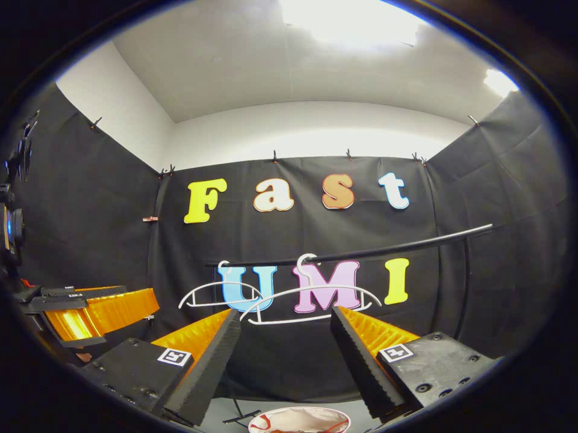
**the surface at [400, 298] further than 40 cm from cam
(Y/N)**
Y.

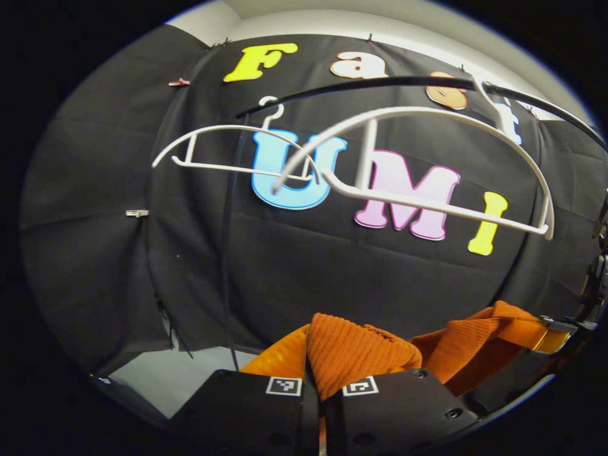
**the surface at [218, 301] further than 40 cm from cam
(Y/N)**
Y.

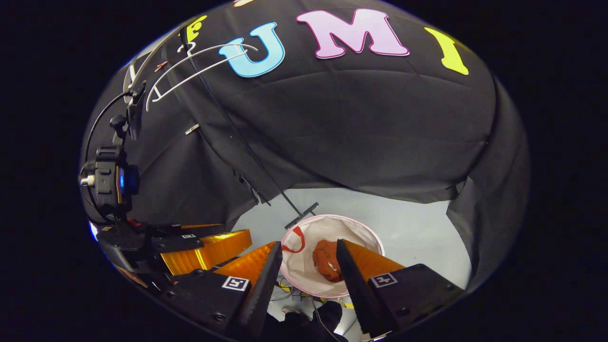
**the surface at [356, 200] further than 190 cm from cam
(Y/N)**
N.

